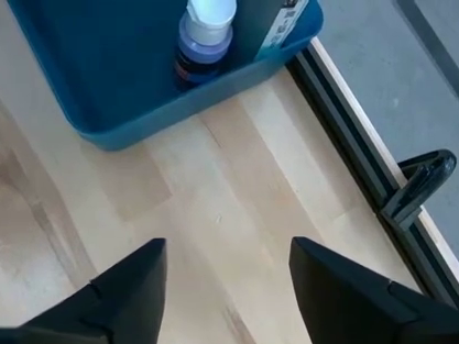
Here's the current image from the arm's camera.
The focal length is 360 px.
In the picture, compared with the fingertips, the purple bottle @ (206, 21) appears higher.
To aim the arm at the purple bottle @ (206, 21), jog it 0.3 in to the left and 3.0 in up.
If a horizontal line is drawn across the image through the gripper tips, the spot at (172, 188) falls above it.
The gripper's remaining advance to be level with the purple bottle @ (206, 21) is 4.7 in.
